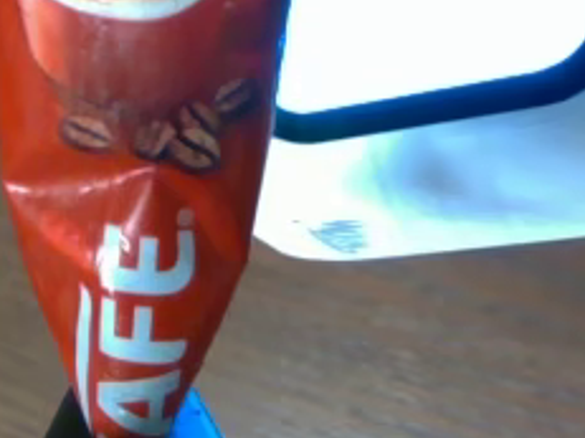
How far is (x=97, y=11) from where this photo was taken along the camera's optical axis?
0.058 meters

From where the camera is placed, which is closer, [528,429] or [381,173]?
[381,173]

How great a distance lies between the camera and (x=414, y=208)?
0.539ft

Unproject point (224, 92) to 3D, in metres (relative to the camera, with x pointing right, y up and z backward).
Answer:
(-0.005, 0.010, -0.063)

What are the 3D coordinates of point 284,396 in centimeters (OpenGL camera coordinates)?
(-0.3, -4.9, -23.8)

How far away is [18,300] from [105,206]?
214mm

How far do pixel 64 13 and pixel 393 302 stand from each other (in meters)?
0.181

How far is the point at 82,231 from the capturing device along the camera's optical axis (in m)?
0.067

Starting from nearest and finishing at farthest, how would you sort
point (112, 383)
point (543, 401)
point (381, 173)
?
point (112, 383)
point (381, 173)
point (543, 401)

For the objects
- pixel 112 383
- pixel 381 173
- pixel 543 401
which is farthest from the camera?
pixel 543 401

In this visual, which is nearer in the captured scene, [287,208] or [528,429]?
[287,208]

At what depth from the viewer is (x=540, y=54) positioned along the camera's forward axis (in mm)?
153

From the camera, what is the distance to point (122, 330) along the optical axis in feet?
0.228

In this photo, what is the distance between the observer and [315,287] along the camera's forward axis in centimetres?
23.7

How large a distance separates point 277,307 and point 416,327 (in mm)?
38

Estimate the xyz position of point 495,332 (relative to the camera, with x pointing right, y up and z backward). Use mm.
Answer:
(49, -28, -224)

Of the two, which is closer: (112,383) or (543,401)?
(112,383)

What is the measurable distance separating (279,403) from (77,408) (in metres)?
0.161

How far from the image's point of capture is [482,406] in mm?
224

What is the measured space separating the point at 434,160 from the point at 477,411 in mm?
88

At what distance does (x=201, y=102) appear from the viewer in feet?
0.207

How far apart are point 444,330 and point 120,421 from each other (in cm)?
16.4

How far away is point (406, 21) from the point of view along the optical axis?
0.156m
